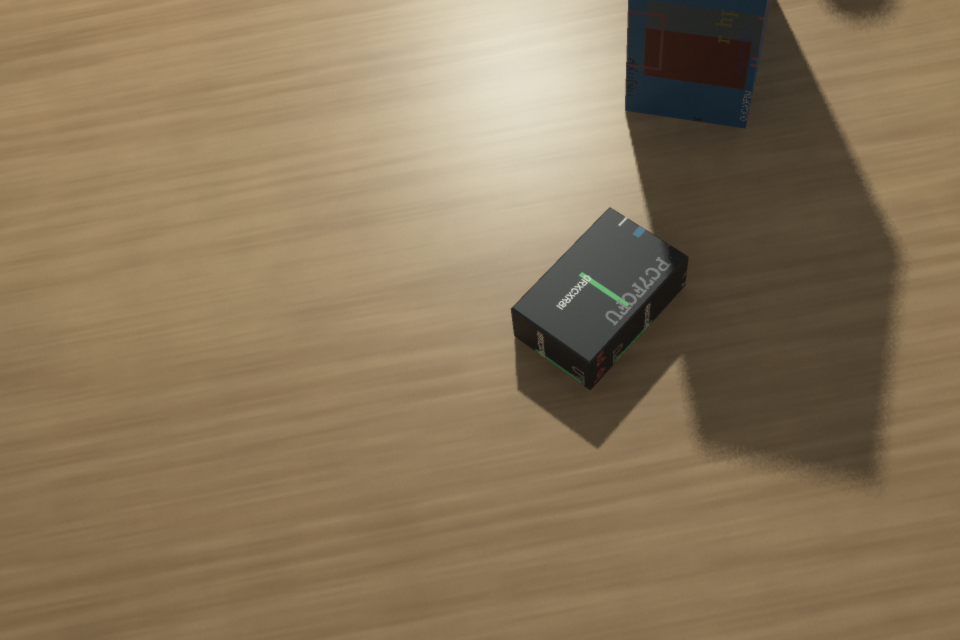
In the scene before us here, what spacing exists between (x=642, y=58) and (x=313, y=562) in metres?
0.29

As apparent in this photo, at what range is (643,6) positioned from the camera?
539 mm

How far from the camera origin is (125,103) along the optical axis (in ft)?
2.10

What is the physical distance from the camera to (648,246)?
1.734 feet

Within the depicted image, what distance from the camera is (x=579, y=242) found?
533mm

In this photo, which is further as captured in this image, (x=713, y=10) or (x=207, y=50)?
(x=207, y=50)

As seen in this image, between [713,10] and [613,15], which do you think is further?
[613,15]

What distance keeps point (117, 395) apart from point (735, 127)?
337mm

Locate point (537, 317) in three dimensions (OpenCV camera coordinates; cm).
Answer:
(2.6, -0.1, 51.4)

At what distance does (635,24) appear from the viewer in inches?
21.64

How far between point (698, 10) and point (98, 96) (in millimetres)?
336

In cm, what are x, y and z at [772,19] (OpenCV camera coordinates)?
(16.1, -16.5, 62.9)

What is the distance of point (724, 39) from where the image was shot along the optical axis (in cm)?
54.3

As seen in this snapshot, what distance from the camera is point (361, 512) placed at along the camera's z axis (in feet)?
1.65

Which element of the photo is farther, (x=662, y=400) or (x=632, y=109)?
(x=632, y=109)

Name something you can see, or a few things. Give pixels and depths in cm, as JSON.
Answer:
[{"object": "box", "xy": [599, 297], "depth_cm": 51.7}]

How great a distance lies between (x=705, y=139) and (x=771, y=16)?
9.5 cm

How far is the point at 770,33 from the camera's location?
624mm
